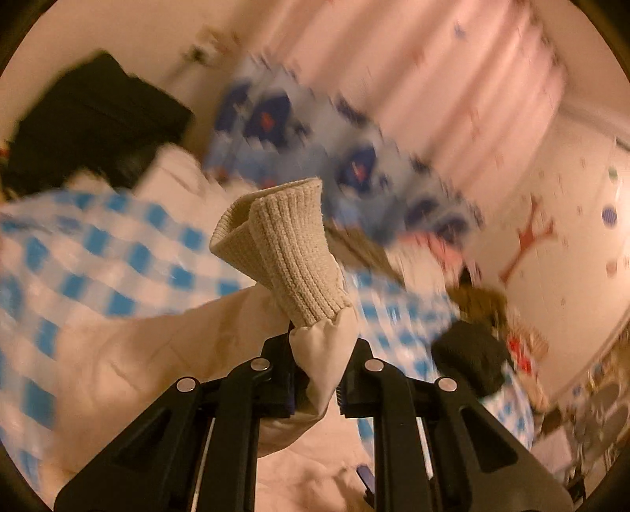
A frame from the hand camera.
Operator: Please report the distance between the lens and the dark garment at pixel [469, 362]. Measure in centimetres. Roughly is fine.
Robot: 59cm
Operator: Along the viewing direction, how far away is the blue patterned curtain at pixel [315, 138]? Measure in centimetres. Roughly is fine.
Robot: 82cm
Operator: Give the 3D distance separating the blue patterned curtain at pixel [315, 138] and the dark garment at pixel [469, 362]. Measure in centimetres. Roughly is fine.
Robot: 92cm
